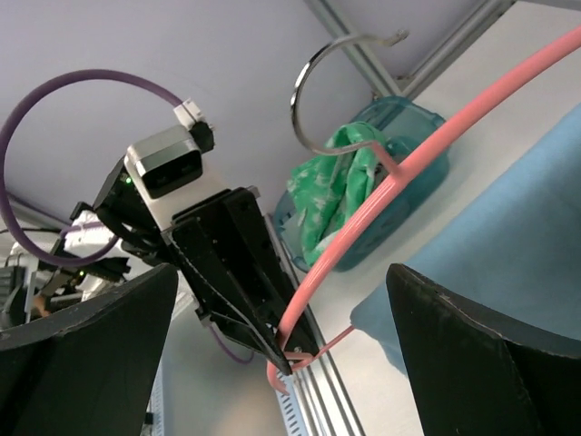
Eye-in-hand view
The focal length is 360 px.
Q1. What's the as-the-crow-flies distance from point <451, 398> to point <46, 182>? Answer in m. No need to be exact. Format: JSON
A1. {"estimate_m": 0.83}

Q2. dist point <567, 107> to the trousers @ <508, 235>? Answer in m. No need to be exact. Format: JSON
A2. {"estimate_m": 0.45}

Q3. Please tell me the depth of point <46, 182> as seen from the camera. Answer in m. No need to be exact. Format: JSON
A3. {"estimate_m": 0.72}

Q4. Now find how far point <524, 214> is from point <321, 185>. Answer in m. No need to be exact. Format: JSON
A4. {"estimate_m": 0.38}

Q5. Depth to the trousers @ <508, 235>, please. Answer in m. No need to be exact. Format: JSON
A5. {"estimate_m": 0.24}

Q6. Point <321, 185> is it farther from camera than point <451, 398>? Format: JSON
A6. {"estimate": true}

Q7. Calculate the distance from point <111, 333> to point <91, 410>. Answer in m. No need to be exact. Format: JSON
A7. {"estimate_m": 0.02}

